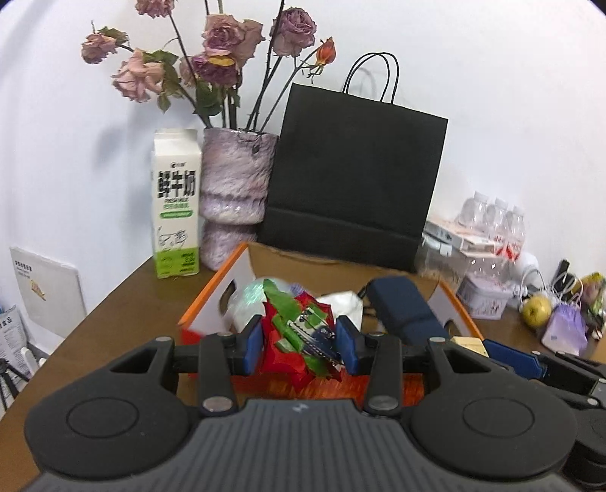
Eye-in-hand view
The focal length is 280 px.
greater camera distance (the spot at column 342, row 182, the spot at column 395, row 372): The spot at column 342, row 182
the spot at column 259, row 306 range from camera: 24.5 centimetres
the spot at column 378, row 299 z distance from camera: 29.3 centimetres
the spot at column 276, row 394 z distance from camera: 24.2 centimetres
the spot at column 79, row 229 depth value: 57.7 centimetres
